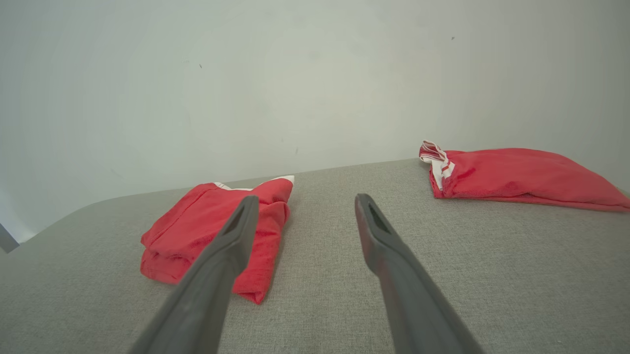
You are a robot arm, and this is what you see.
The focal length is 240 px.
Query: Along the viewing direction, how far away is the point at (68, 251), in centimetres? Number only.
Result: 34.5
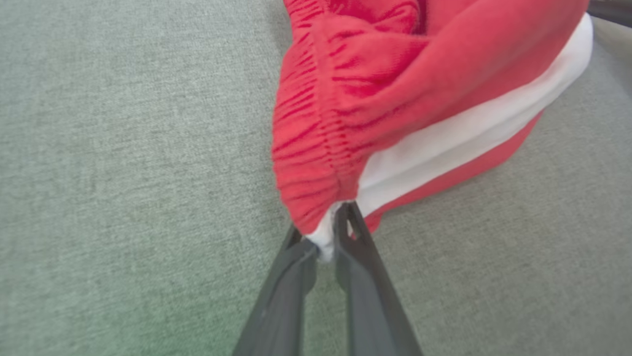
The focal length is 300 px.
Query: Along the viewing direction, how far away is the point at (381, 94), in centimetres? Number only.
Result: 8.0
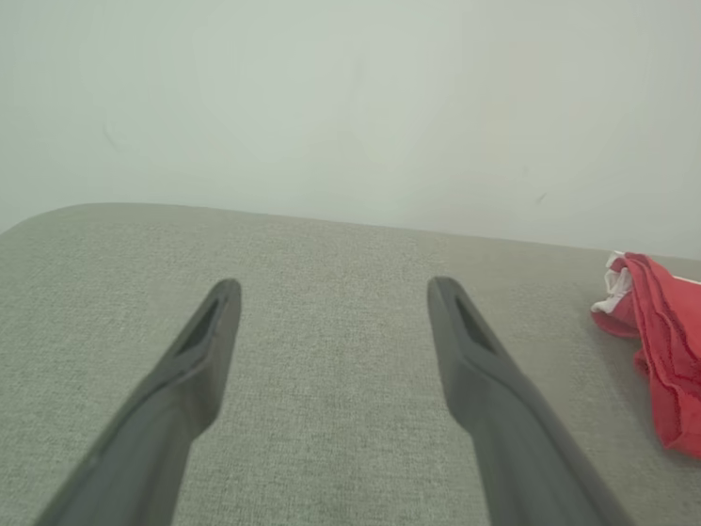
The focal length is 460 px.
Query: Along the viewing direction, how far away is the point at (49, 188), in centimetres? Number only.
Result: 61.8
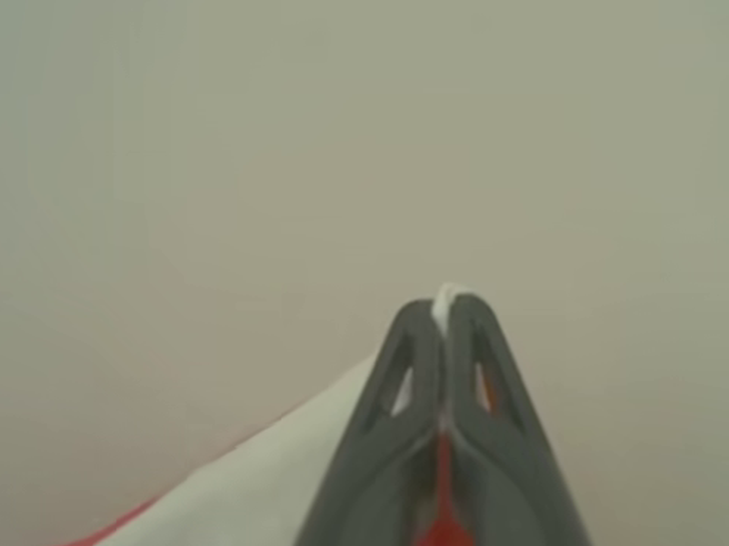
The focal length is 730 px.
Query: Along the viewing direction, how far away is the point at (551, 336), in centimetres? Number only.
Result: 23.2
